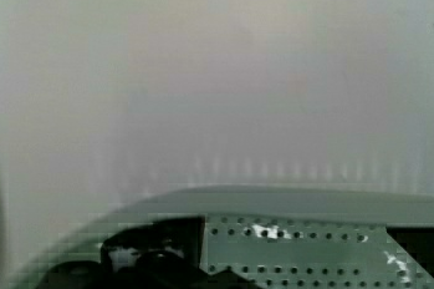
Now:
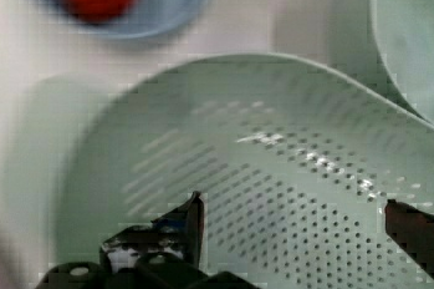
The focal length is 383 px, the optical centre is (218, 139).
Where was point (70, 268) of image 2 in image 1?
on the gripper
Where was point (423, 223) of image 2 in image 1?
moved
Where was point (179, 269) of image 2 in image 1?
on the gripper
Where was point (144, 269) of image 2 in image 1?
on the gripper
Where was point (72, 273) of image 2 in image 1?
on the gripper
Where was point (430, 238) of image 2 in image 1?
on the gripper
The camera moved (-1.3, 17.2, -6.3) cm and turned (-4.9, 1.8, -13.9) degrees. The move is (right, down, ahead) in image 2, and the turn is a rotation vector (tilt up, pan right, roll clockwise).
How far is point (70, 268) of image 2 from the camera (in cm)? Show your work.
In image 1: it moves with the camera, so can't triangulate
Depth: about 9.5 cm
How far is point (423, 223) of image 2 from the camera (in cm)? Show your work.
In image 1: it moved, so can't triangulate
Depth: about 14.4 cm
